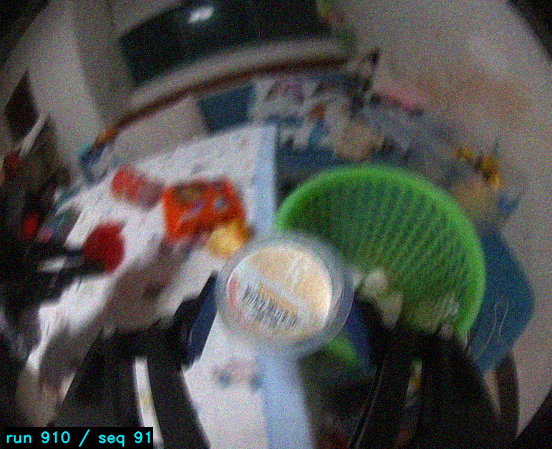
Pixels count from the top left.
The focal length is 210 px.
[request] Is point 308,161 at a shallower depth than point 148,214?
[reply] No
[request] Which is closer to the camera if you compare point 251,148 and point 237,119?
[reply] Point 251,148
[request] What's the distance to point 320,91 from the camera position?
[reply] 1001 mm
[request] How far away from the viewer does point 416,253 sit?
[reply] 308 mm
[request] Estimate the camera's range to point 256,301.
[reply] 100 mm
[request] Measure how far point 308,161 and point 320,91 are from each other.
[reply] 461 mm
